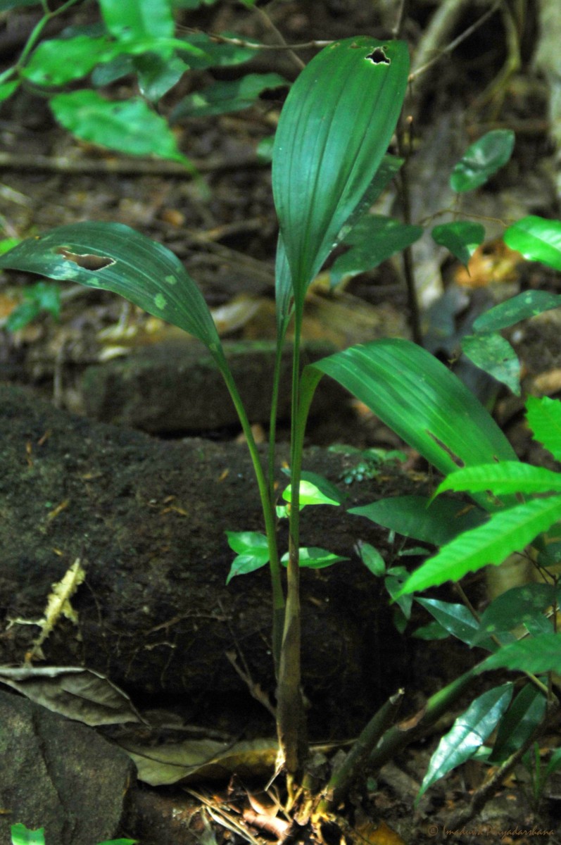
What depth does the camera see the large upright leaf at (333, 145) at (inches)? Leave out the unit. 28.6
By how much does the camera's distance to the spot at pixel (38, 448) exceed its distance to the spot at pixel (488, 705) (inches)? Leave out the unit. 10.0
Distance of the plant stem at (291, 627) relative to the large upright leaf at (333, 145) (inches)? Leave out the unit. 13.2
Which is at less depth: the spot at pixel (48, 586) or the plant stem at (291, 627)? plant stem at (291, 627)
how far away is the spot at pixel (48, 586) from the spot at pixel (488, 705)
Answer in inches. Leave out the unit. 15.0
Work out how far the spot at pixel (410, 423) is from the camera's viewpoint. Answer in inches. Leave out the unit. 27.8
